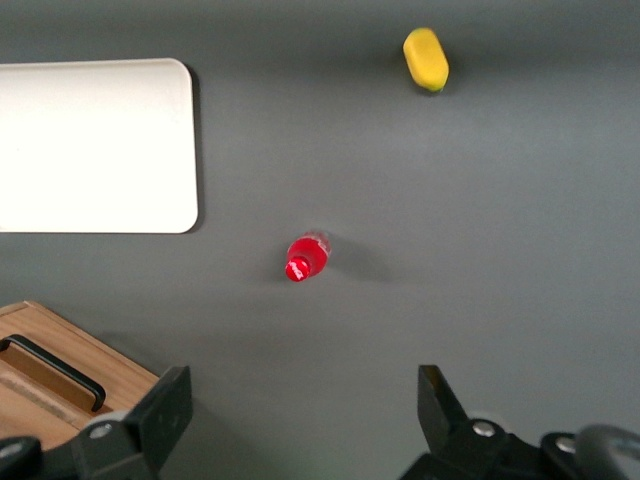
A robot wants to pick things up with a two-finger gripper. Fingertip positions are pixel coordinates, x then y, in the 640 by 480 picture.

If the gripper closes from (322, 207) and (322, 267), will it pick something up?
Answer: No

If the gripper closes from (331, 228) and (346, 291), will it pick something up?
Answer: No

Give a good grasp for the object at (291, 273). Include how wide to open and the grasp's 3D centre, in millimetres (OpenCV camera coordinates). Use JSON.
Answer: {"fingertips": [[274, 266], [329, 257]], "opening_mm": 68, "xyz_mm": [-27, 26, 459]}

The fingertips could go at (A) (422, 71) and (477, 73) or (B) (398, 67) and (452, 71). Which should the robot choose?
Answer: B

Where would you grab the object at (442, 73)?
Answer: [[399, 69], [448, 57]]

